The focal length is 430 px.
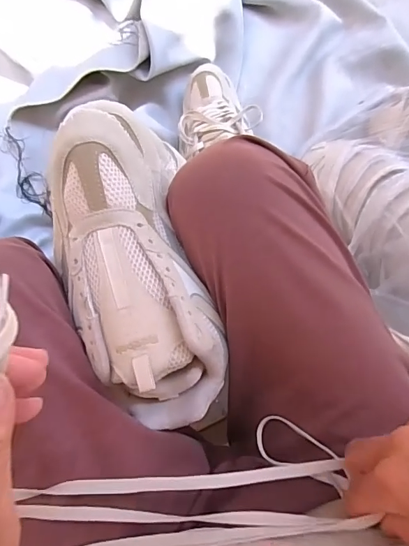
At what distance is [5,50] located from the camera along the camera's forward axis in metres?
0.74

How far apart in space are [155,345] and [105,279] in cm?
5.7

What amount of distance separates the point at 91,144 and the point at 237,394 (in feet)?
0.75

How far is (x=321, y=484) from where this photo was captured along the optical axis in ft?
1.03

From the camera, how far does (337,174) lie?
652 mm

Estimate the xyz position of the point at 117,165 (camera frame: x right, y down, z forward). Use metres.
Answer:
(-0.063, -0.078, 0.312)

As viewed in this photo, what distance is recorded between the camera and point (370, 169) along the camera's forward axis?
62.6 cm

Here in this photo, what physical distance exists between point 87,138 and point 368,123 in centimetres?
57.4

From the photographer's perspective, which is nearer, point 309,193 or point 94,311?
point 94,311

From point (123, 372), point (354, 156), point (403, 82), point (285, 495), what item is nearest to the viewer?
point (123, 372)

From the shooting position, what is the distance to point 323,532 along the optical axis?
0.28 meters

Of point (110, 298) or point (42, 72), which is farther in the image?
point (42, 72)

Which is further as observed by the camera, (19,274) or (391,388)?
(391,388)

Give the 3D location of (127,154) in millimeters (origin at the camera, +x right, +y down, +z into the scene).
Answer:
(-57, -88, 320)

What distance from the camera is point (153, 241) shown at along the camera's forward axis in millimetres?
311

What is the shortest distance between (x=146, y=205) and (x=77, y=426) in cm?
16.1

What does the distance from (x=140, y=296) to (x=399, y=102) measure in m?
0.59

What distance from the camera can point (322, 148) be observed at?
2.250 ft

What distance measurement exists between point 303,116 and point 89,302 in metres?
0.64

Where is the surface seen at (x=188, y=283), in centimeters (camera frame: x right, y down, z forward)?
(-1.2, 0.7, 31.5)

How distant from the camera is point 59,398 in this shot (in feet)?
0.93

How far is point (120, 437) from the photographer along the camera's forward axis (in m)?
0.30

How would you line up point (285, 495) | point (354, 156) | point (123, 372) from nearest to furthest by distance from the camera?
point (123, 372)
point (285, 495)
point (354, 156)
